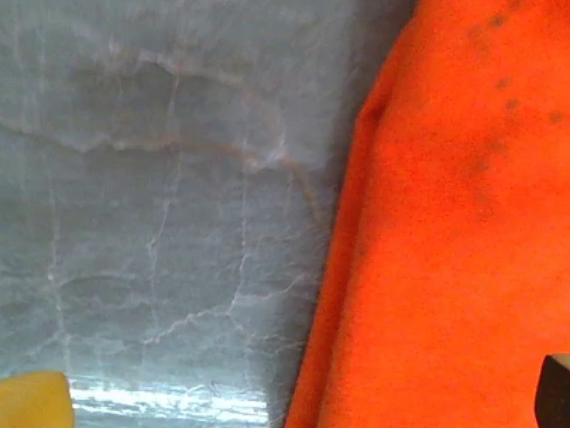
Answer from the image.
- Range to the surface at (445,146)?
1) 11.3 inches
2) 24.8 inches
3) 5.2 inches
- 3) 5.2 inches
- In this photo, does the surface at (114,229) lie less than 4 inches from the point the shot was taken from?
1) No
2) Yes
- 1) No
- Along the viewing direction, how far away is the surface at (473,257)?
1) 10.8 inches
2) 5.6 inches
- 2) 5.6 inches
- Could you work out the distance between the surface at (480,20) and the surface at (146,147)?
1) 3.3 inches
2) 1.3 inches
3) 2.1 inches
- 1) 3.3 inches
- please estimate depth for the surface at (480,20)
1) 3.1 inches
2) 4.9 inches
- 2) 4.9 inches
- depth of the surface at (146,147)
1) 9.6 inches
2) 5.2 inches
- 2) 5.2 inches
